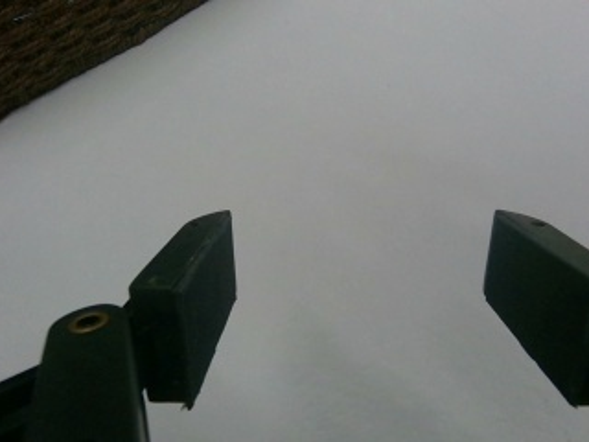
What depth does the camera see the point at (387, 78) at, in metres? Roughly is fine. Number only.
0.27
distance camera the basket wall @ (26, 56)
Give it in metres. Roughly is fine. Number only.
0.30
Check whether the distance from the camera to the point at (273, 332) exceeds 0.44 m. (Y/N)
N
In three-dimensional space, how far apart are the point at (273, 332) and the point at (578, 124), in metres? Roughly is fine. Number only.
0.22
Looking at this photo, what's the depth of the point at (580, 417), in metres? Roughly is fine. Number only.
0.15
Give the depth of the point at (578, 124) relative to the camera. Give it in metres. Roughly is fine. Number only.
0.23
